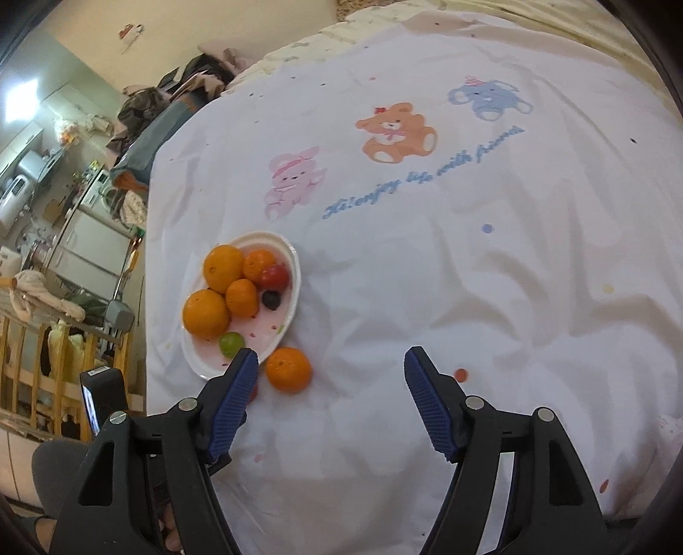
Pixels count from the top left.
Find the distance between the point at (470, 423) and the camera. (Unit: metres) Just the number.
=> 0.066
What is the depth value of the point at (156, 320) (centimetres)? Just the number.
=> 35.7
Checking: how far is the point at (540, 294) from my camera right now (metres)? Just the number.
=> 0.164
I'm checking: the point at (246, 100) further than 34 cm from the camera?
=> Yes.
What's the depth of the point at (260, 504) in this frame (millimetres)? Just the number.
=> 183
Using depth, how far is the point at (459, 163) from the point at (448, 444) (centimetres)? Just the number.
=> 28.2
